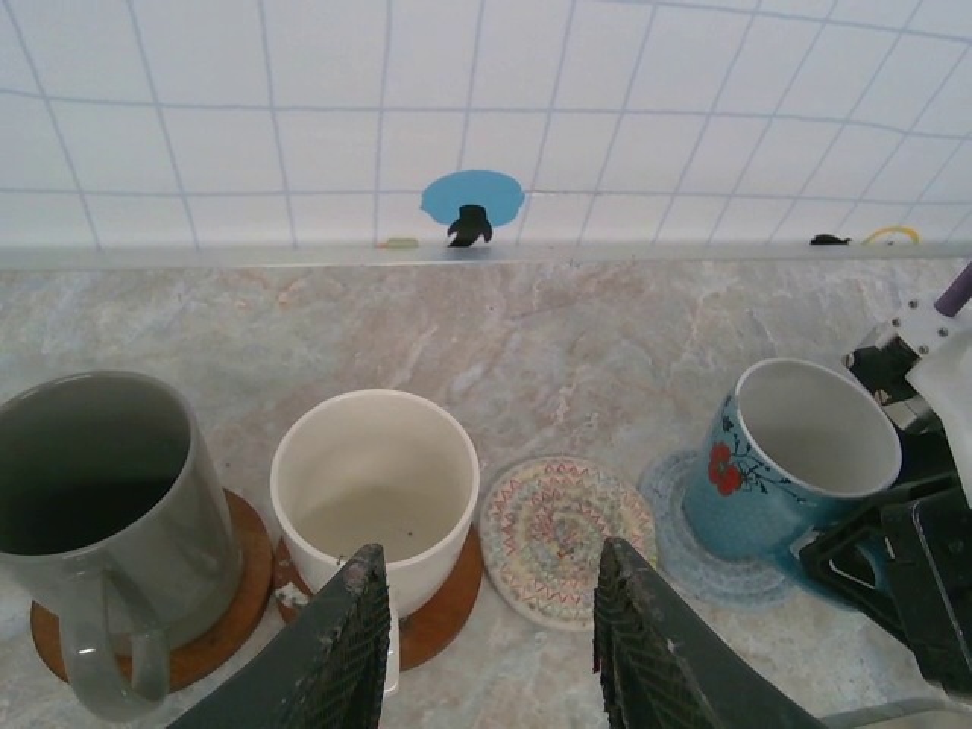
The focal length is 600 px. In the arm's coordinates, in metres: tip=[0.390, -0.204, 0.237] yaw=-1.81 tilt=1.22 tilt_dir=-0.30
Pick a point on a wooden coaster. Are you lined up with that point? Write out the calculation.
Wooden coaster: pixel (201, 656)
Spot straight below the gripper: below the picture
Gap right in the picture ~ -0.105 m
Gap up in the picture ~ 0.045 m
Picture right, in the arm's axes = (cos(yaw), sin(yaw)) = (cos(-1.81), sin(-1.81)) = (-0.237, -0.972)
Picture up, in the arm's axes = (-sin(yaw), cos(yaw)) = (0.972, -0.237)
Move = gap right * picture right + gap up * picture up = -0.105 * (-0.237, -0.972) + 0.045 * (0.972, -0.237) = (0.069, 0.091) m
Goal = tip + move = (0.390, -0.204) + (0.069, 0.091) = (0.459, -0.113) m
Length of the move = sqrt(0.069**2 + 0.091**2) = 0.114 m
Lined up (within 0.02 m)? 0.114 >= 0.02, so no
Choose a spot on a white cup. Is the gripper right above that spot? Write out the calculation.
White cup: pixel (372, 467)
Spot straight below the gripper: below the picture
Gap right in the picture ~ -0.033 m
Gap up in the picture ~ 0.118 m
Picture right, in the arm's axes = (cos(yaw), sin(yaw)) = (cos(-1.81), sin(-1.81)) = (-0.237, -0.972)
Picture up, in the arm's axes = (-sin(yaw), cos(yaw)) = (0.972, -0.237)
Move = gap right * picture right + gap up * picture up = -0.033 * (-0.237, -0.972) + 0.118 * (0.972, -0.237) = (0.123, 0.004) m
Goal = tip + move = (0.390, -0.204) + (0.123, 0.004) = (0.513, -0.200) m
Length of the move = sqrt(0.123**2 + 0.004**2) = 0.123 m
Lined up (within 0.02 m)? 0.123 >= 0.02, so no
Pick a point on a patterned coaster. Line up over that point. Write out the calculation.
Patterned coaster: pixel (552, 509)
Spot straight below the gripper: below the picture
Gap right in the picture ~ 0.071 m
Gap up in the picture ~ 0.135 m
Picture right, in the arm's axes = (cos(yaw), sin(yaw)) = (cos(-1.81), sin(-1.81)) = (-0.237, -0.972)
Picture up, in the arm's axes = (-sin(yaw), cos(yaw)) = (0.972, -0.237)
Move = gap right * picture right + gap up * picture up = 0.071 * (-0.237, -0.972) + 0.135 * (0.972, -0.237) = (0.114, -0.101) m
Goal = tip + move = (0.390, -0.204) + (0.114, -0.101) = (0.504, -0.305) m
Length of the move = sqrt(0.114**2 + (-0.101)**2) = 0.152 m
Lined up before the move (within 0.02 m)? 0.152 >= 0.02, so no
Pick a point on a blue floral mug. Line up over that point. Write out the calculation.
Blue floral mug: pixel (801, 444)
Spot straight below the gripper: below the picture
Gap right in the picture ~ 0.198 m
Gap up in the picture ~ 0.147 m
Picture right, in the arm's axes = (cos(yaw), sin(yaw)) = (cos(-1.81), sin(-1.81)) = (-0.237, -0.972)
Picture up, in the arm's axes = (-sin(yaw), cos(yaw)) = (0.972, -0.237)
Move = gap right * picture right + gap up * picture up = 0.198 * (-0.237, -0.972) + 0.147 * (0.972, -0.237) = (0.096, -0.227) m
Goal = tip + move = (0.390, -0.204) + (0.096, -0.227) = (0.486, -0.431) m
Length of the move = sqrt(0.096**2 + (-0.227)**2) = 0.246 m
Lined up before the move (within 0.02 m)? 0.246 >= 0.02, so no
